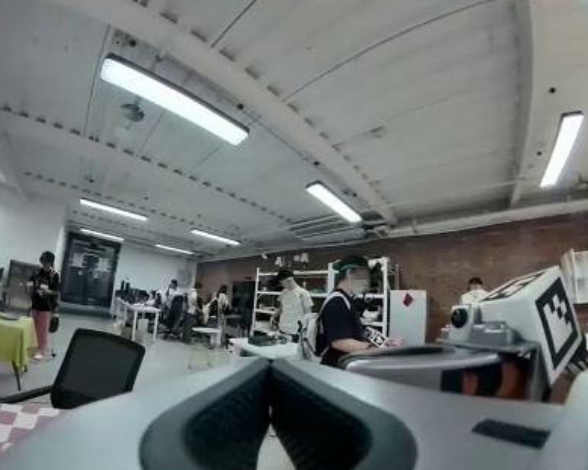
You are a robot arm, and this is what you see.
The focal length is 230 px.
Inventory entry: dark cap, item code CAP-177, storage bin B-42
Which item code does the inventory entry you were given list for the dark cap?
CAP-177

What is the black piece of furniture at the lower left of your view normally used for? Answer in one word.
Sitting

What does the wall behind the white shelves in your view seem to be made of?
Brick

I need the actual distance from the point at <233, 92> to the dark doorway at <91, 271>, not the on-screen one.
About 542 centimeters apart.

Relative to the camera, is the point at <318, 135> farther off than the point at <115, 272>?
no

hey which is further back, the point at <384, 215> or the point at <233, 92>
That would be the point at <384, 215>.

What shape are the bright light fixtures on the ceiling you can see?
Long, thin rectangles

Tell me the distance from the viewpoint to the dark doorway at <91, 271>.
Approximately 414 centimeters.

